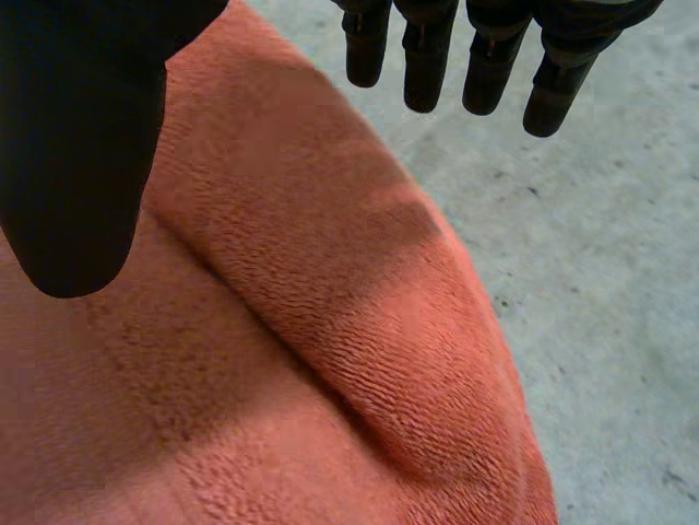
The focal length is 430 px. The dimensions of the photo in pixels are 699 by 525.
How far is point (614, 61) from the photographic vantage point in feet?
1.369

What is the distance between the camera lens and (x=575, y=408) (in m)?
0.404

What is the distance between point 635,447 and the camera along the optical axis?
38.2 cm

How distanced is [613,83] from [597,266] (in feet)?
0.589

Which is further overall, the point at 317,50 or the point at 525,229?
the point at 317,50

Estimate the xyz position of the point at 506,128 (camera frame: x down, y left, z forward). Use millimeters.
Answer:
(-138, -170, 454)

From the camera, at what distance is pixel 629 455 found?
38.3 cm

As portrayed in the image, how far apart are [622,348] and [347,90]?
0.412 meters

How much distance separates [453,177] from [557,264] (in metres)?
0.140

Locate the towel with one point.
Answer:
[327, 361]

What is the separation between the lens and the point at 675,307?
1.245ft

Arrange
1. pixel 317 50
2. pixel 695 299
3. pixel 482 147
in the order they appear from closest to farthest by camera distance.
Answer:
pixel 695 299, pixel 482 147, pixel 317 50

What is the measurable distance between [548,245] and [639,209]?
0.084m

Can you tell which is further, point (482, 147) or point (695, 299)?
point (482, 147)

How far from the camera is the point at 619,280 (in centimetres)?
39.9

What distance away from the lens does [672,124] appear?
39.3cm

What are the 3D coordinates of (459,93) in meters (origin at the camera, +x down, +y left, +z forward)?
(-0.184, -0.127, 0.478)

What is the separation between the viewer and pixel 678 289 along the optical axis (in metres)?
0.380
